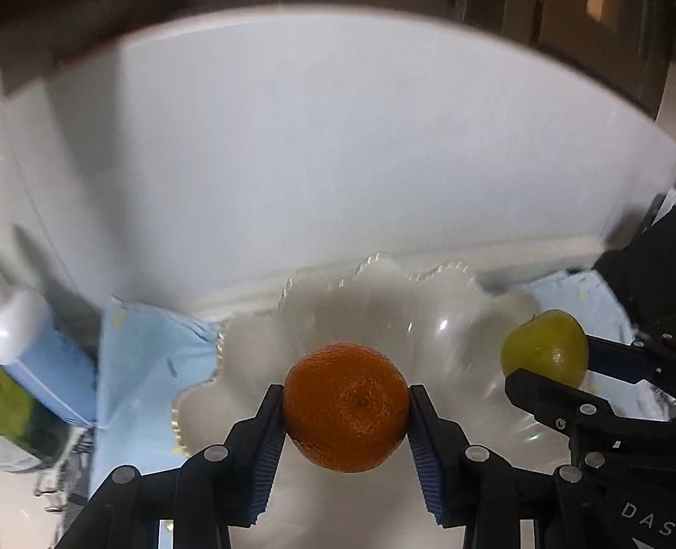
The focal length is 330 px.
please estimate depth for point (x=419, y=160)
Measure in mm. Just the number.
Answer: 213
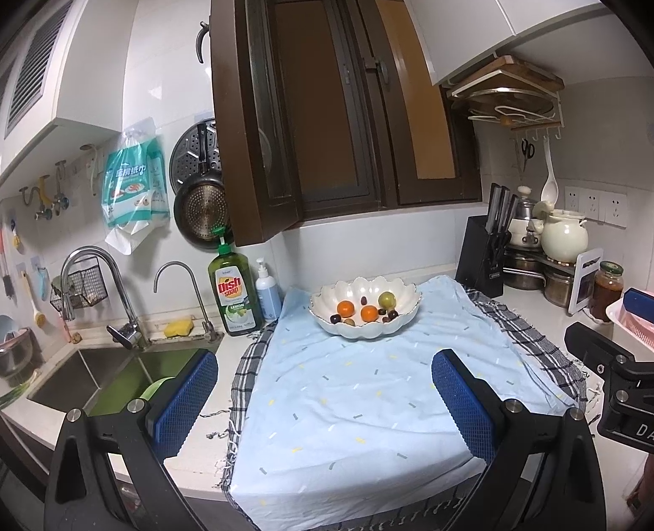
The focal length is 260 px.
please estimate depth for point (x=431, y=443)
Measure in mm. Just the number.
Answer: 277
